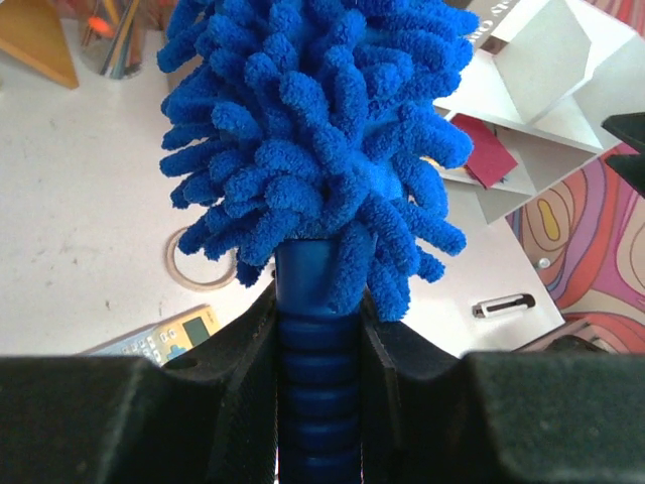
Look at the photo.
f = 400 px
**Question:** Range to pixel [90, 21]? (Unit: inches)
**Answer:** around 20.5 in

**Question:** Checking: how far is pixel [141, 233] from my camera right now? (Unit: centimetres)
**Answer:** around 49.6 cm

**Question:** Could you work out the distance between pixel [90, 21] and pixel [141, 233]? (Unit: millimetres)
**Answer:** around 294 mm

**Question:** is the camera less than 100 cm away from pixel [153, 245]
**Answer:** yes

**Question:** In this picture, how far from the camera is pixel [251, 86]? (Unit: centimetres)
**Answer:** around 9.6 cm

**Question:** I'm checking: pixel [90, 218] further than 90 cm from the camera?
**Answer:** no

